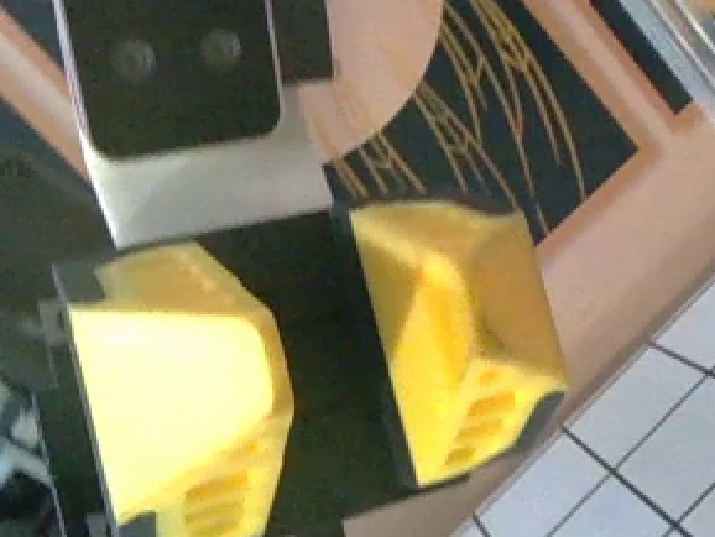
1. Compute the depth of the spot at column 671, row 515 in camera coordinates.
The spot at column 671, row 515 sits about 593 millimeters away.
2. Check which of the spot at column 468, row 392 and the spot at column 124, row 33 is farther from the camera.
Looks like the spot at column 124, row 33.
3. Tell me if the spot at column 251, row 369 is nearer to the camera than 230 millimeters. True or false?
True.
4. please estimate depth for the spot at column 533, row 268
It's roughly 174 millimeters from the lens.
